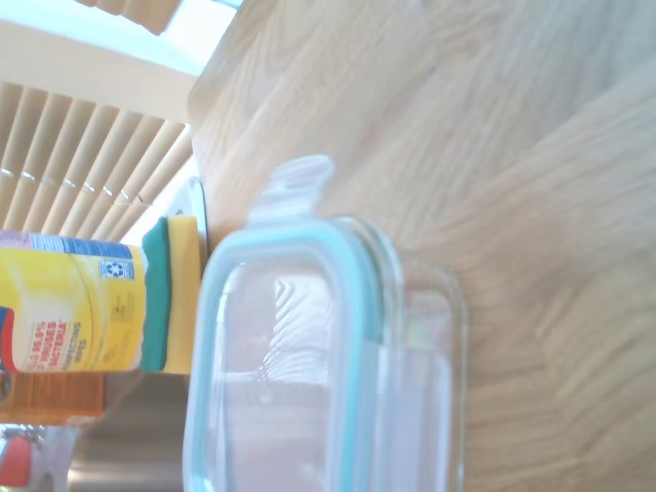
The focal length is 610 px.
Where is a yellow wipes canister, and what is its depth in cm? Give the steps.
Pixel: (72, 292)
Edges: (73, 239), (73, 370)
Span in the image = 370 - 239 = 131 px
Actual span ≈ 10.1 cm
Distance from the camera = focal length × actual span / span in the image = 610 × 10.1 / 131 = 47.0 cm
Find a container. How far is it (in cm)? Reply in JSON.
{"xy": [363, 392], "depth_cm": 18.2}
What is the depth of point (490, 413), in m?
0.216
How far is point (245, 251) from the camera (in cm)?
25.6
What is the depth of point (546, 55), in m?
0.215
